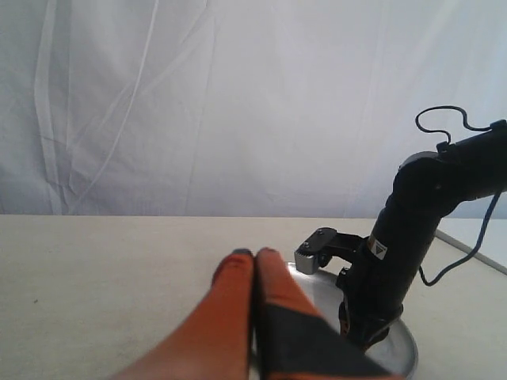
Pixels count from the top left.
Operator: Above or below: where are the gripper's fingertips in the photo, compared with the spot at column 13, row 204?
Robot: Below
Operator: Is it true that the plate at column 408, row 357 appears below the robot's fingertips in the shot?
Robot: Yes
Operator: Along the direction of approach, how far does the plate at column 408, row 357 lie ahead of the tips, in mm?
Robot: 255 millimeters
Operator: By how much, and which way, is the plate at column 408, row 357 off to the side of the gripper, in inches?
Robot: Right by 7.1 inches
